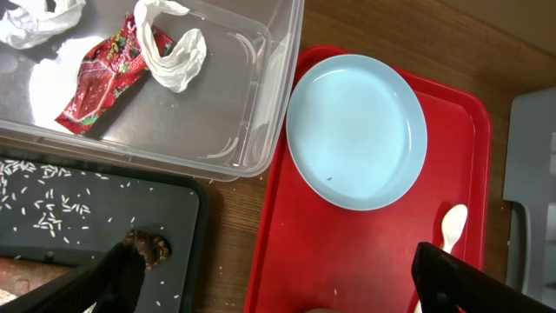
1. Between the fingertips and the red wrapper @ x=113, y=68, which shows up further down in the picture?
the fingertips
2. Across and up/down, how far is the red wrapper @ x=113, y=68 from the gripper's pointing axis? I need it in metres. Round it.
0.16 metres to the left and 0.03 metres up
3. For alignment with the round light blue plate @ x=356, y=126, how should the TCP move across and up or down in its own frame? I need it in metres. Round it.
0.10 metres to the right and 0.05 metres down
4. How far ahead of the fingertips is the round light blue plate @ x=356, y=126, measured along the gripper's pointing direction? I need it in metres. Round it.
0.26 metres
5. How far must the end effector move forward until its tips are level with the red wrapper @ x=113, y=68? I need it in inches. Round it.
8 inches
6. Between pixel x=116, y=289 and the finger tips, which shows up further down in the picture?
pixel x=116, y=289
